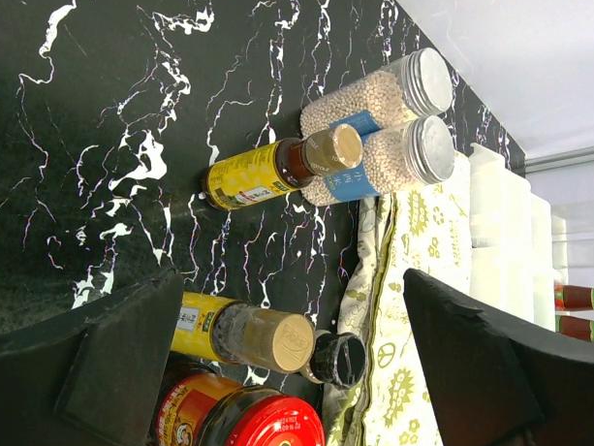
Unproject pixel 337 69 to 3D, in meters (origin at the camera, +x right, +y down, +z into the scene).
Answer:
(0.051, -0.194, 0.476)

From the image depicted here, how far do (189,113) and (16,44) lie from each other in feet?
0.407

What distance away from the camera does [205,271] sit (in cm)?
32.5

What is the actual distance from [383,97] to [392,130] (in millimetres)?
39

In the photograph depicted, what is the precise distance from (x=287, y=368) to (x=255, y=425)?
3.5 cm

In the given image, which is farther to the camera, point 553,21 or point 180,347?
point 553,21

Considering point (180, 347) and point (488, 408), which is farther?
point (180, 347)

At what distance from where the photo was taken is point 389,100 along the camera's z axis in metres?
0.341

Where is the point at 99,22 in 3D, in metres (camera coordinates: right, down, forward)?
(-0.151, -0.153, 0.288)

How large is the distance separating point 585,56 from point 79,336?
83.7 cm

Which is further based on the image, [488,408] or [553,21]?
[553,21]

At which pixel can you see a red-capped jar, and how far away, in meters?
(250, 426), 0.187 meters

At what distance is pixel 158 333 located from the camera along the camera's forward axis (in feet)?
0.396

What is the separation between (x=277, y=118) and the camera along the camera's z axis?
1.311 feet

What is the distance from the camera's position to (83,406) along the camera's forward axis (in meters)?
0.079

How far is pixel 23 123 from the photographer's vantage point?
0.816ft

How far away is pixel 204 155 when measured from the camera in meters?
0.337

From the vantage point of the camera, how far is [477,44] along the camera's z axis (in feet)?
2.137

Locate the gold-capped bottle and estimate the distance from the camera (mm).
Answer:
(250, 334), 192 mm
